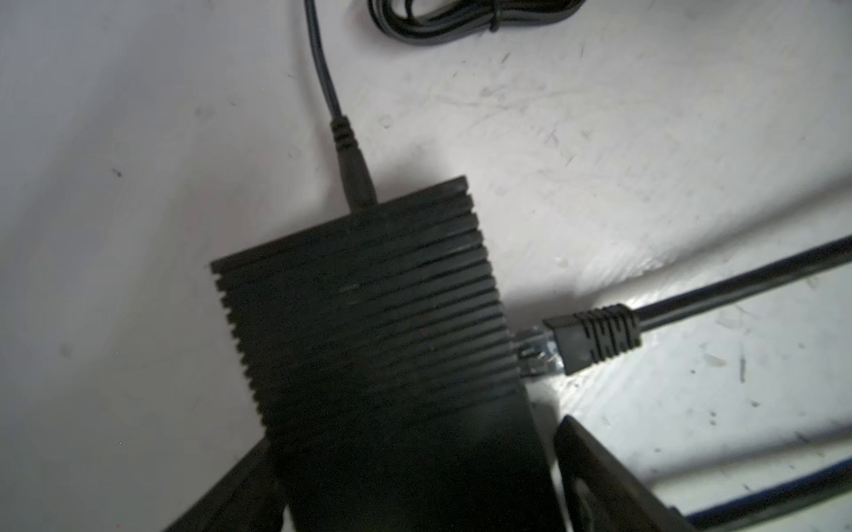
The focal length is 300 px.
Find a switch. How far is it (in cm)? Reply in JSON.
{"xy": [369, 322], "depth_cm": 7.2}
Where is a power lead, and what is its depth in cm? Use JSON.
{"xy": [350, 170], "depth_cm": 8.4}
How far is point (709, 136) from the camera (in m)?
0.092
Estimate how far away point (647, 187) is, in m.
0.094
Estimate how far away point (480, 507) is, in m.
0.072
